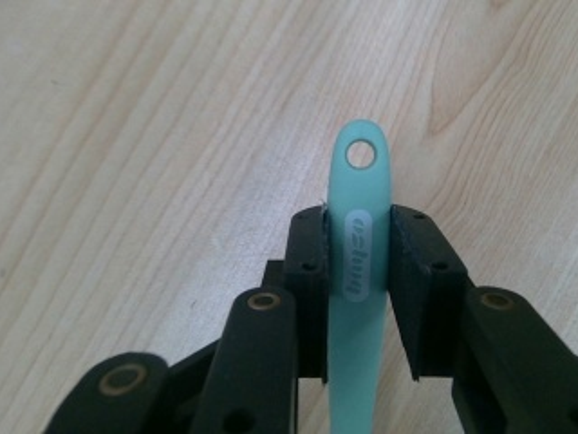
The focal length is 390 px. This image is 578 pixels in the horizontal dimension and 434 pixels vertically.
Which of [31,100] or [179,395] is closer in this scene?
[179,395]

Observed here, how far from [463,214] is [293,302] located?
9.5 cm

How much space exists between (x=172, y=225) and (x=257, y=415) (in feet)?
0.38

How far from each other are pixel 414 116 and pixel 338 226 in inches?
2.59

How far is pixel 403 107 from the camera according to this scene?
0.479 feet

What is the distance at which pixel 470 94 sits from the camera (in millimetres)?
143

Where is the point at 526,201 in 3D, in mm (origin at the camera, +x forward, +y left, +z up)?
(138, -88, 6)

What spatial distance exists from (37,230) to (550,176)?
19.9 centimetres

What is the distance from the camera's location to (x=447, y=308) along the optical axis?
0.07 meters

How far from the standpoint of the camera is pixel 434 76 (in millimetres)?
145

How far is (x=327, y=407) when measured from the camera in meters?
0.13

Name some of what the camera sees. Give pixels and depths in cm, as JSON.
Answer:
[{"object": "mint-green utensil handle", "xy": [356, 245], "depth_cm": 10.6}]

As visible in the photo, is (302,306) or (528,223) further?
(528,223)

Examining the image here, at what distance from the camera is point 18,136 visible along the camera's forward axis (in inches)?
6.56

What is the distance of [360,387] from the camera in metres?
0.12

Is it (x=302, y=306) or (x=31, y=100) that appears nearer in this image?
(x=302, y=306)

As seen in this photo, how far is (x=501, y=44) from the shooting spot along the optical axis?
0.468 ft

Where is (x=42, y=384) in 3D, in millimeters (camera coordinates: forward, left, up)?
(158, 95, -65)
